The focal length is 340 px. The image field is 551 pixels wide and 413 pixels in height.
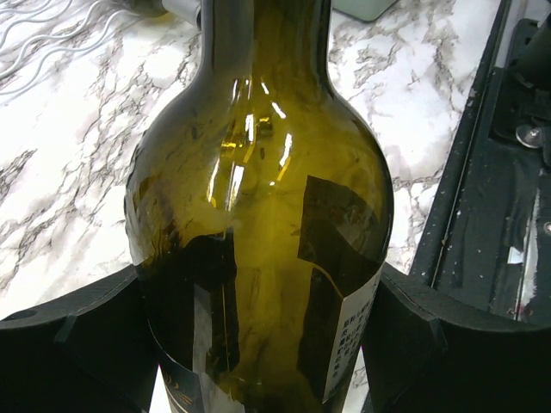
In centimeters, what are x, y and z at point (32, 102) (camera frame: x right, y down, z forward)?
(-27.4, -12.0, 37.2)

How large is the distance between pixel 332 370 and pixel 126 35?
469 mm

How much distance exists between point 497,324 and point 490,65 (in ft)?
1.383

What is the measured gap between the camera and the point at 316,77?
0.072m

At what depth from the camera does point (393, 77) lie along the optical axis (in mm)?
378

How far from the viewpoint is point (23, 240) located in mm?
295

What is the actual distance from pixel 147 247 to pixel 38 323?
0.026 meters

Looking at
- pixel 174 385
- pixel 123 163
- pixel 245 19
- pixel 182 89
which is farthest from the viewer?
pixel 182 89

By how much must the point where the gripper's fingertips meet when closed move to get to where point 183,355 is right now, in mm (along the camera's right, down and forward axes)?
(-18, 19, -63)

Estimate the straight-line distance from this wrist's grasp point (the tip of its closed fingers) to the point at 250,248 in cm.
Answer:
8.0

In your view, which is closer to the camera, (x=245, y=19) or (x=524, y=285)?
(x=245, y=19)

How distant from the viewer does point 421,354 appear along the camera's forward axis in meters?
0.073

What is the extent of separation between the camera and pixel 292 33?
0.214 ft

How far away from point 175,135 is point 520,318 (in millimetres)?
291

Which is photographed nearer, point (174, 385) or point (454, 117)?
point (174, 385)

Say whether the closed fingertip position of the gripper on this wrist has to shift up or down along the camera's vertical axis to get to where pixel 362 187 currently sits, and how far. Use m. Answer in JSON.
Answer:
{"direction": "up", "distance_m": 0.024}

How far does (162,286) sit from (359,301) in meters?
0.049

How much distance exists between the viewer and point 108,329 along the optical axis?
8.6 cm

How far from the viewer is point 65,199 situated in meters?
0.314

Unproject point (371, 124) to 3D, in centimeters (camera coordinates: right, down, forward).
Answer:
(9.6, -8.9, 34.7)

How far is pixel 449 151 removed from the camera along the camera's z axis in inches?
12.99

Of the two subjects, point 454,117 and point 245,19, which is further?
point 454,117

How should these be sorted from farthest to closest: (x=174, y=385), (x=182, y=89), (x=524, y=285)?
(x=182, y=89) > (x=524, y=285) > (x=174, y=385)

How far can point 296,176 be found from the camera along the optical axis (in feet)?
0.229

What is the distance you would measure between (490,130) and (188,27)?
374mm

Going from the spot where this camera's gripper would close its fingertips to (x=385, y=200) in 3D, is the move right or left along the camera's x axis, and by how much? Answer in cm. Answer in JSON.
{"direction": "right", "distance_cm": 3.4}

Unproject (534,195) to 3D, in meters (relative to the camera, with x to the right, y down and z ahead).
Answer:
(0.232, -0.014, 0.303)
